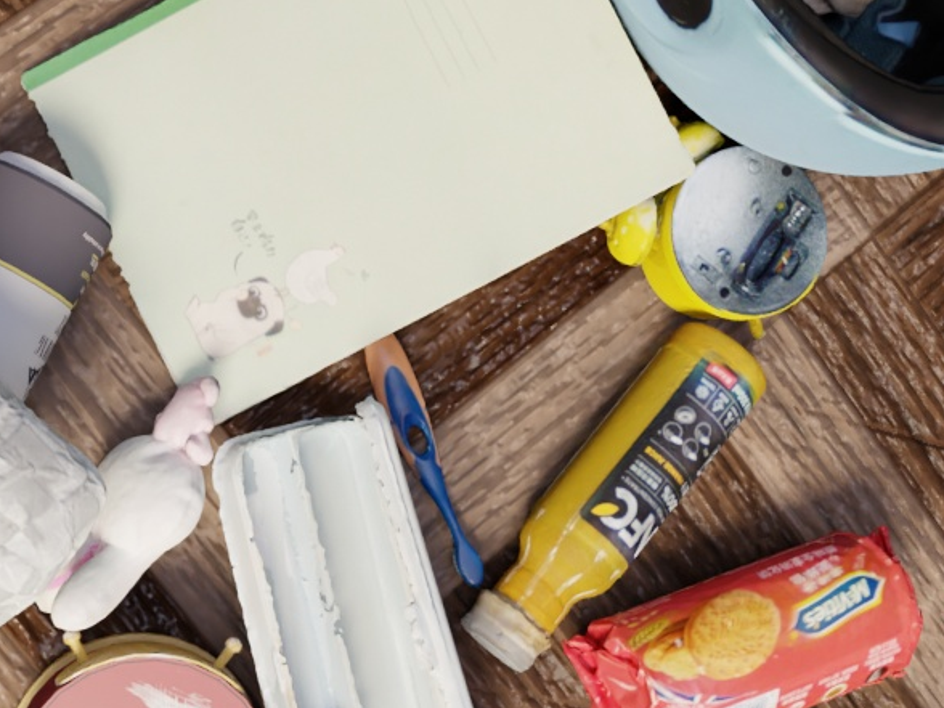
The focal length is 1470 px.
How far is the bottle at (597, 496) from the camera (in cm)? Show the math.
Edges: (736, 342), (487, 652)
Real span ≈ 19.1 cm
Apparent span = √((736 - 487)² + (652 - 342)²) = 398 px
Depth = focal length × real span / apparent span = 1470 × 19.1 / 398 = 70.5 cm
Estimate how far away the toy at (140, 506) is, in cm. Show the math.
Edges: (213, 426), (38, 603)
Real span ≈ 10.9 cm
Apparent span = √((213 - 38)² + (603 - 426)²) = 249 px
Depth = focal length × real span / apparent span = 1470 × 10.9 / 249 = 64.3 cm
